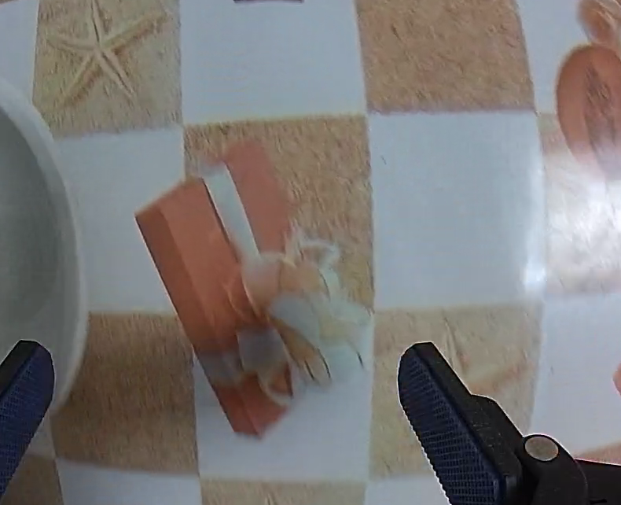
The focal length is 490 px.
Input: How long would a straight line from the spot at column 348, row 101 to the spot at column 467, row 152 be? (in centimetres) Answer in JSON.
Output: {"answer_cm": 3.8}
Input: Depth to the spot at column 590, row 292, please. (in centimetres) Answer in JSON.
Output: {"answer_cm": 14.1}
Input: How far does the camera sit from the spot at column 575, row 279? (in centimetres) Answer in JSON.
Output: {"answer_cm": 14.0}
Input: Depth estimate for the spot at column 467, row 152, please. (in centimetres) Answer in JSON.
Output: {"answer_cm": 13.8}
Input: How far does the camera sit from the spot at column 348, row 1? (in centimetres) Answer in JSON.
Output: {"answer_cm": 13.4}
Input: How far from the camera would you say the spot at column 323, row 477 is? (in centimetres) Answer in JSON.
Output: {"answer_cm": 14.7}
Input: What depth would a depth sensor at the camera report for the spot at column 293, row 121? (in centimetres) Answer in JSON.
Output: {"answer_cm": 13.8}
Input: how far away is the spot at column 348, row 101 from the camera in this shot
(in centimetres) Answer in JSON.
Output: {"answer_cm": 13.7}
